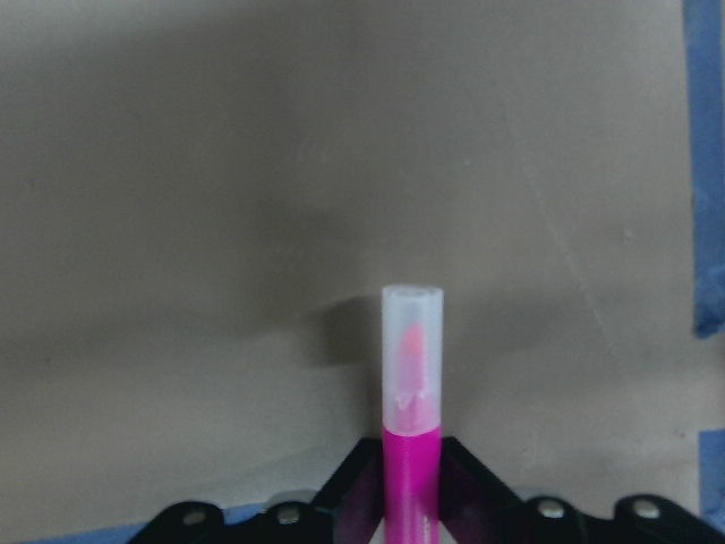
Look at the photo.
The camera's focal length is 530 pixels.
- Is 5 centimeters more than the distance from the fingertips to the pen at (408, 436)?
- Yes.
